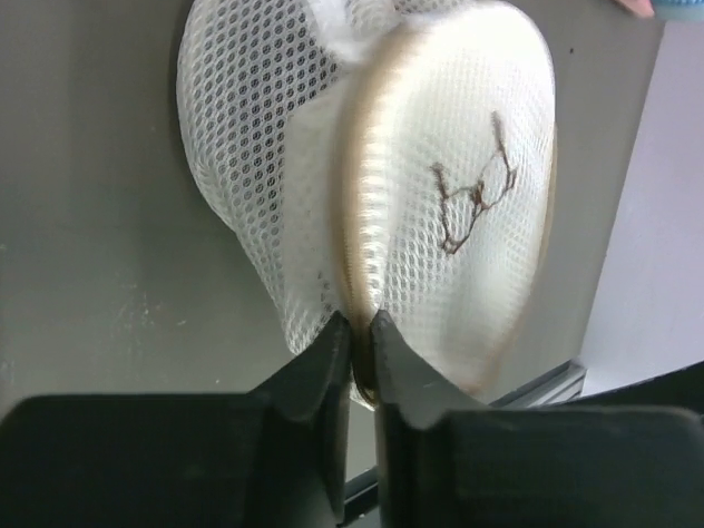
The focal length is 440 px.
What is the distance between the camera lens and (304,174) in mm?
141

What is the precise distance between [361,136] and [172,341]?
0.428ft

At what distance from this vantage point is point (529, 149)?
19.3cm

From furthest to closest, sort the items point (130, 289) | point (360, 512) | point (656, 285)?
1. point (656, 285)
2. point (360, 512)
3. point (130, 289)

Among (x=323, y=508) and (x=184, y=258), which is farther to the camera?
(x=184, y=258)

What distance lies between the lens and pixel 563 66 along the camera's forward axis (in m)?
0.41

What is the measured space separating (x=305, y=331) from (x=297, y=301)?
0.036ft

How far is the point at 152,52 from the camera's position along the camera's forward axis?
162mm

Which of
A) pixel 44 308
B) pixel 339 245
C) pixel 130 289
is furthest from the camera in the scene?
pixel 130 289

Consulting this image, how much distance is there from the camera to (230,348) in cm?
22.0

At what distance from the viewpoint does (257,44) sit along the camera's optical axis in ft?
0.52

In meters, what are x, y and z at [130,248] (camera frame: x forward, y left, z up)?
(0.174, 0.088, 0.006)

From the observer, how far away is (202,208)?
191mm

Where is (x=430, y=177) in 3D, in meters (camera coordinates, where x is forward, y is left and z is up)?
(0.154, -0.028, 0.031)

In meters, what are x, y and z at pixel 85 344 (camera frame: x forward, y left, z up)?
(0.170, 0.104, -0.032)

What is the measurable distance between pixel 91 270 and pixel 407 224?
0.394 feet

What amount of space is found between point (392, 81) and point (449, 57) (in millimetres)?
29

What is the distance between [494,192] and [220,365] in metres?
0.15

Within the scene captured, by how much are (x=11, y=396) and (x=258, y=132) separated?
0.13m

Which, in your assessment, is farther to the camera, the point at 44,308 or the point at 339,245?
the point at 44,308

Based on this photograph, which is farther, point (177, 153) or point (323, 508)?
point (177, 153)

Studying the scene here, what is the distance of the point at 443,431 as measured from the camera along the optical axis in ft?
0.11

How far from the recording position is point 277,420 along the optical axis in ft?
0.12
